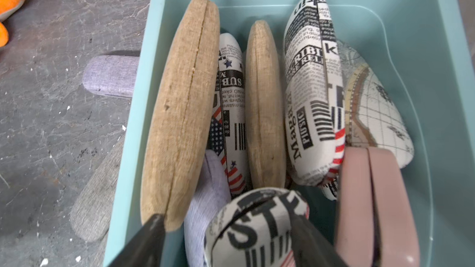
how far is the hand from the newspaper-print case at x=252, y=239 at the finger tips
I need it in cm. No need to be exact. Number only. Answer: 1
